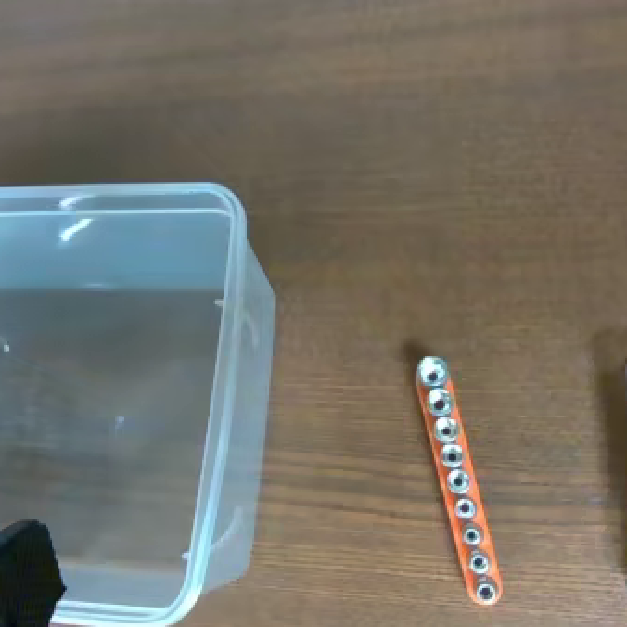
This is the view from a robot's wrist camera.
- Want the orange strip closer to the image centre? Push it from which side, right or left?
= right
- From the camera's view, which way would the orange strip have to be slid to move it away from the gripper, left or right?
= right
